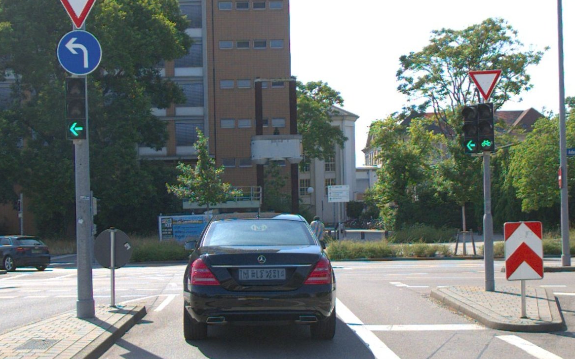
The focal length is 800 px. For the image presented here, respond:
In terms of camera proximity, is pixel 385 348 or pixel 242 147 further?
pixel 242 147

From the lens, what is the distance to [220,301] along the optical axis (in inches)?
339

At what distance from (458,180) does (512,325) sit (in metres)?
26.3

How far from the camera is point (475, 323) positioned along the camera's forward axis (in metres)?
11.1

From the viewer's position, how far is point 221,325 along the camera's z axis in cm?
887

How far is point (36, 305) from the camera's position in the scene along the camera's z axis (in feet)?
46.5

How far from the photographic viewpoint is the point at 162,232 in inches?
1911

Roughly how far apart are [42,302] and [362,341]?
24.8ft

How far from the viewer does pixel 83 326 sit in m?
10.1

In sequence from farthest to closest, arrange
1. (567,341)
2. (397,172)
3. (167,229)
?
(397,172) → (167,229) → (567,341)

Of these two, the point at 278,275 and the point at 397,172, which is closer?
the point at 278,275

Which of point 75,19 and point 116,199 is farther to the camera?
point 116,199

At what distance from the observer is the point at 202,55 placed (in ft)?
253

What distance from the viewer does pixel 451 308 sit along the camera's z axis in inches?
494

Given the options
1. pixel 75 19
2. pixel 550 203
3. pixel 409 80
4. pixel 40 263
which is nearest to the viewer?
pixel 75 19

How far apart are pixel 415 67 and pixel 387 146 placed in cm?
789

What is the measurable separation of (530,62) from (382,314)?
5849 cm

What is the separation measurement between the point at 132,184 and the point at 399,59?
2678 centimetres

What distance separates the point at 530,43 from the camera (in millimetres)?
67588

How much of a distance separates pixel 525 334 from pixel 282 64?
68341mm

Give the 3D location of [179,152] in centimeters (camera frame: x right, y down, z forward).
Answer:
(-1043, -246, 7669)

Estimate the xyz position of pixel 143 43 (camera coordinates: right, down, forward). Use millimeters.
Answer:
(-9239, -8314, 51296)

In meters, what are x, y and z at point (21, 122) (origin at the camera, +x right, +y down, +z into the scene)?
(-16.54, -3.37, 49.29)
